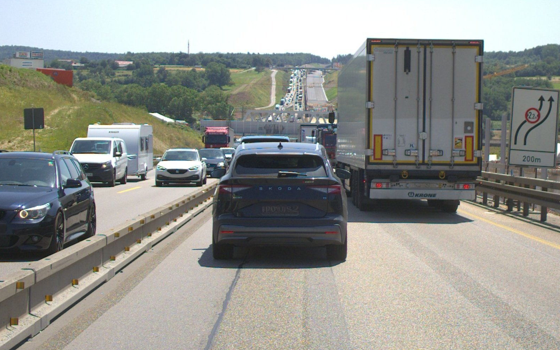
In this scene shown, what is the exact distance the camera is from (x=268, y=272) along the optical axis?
48.7 feet

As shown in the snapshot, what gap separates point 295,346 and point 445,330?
1.52 metres

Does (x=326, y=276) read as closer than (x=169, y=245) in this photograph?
Yes

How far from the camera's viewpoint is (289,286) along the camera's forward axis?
43.9 feet

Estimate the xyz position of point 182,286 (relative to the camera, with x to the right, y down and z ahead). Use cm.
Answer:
(-108, 122, 1344)

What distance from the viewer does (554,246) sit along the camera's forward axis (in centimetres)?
1951

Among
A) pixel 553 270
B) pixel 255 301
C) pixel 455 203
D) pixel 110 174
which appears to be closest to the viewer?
pixel 255 301

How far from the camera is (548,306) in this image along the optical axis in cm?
1185

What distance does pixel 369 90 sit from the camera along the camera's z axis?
1159 inches

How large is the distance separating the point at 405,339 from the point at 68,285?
10.4 feet

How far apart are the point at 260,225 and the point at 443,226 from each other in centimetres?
970

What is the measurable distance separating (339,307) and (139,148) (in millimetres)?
39257

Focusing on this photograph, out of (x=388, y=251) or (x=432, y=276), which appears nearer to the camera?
(x=432, y=276)

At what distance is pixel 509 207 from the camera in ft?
103

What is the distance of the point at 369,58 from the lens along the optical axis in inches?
1170

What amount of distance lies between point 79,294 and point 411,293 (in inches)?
143

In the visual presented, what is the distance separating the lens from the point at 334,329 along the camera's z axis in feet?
33.8

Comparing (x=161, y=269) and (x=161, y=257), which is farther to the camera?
(x=161, y=257)

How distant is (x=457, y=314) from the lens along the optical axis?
11223 mm

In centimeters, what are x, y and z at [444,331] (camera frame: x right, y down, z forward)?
(139, 131, 1016)

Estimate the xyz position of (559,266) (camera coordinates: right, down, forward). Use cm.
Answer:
(373, 122, 1606)

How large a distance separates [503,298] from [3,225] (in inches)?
294

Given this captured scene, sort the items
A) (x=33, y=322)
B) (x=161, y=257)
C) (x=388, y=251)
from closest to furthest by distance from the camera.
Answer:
(x=33, y=322) → (x=161, y=257) → (x=388, y=251)
